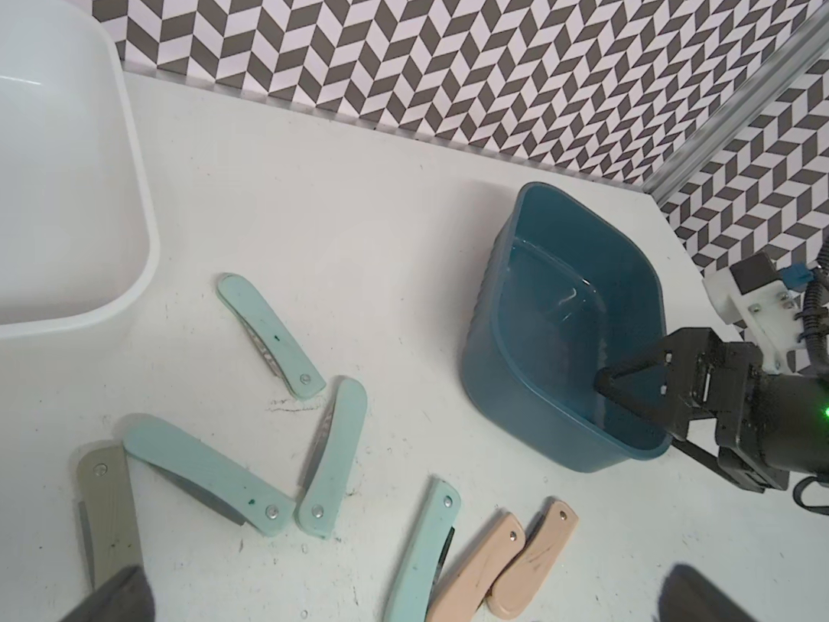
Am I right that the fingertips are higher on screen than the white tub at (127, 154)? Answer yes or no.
No.

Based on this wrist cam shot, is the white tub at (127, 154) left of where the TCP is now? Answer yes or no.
Yes.

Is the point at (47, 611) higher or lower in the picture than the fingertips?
Lower.

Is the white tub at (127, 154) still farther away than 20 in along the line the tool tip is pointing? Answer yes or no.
No.

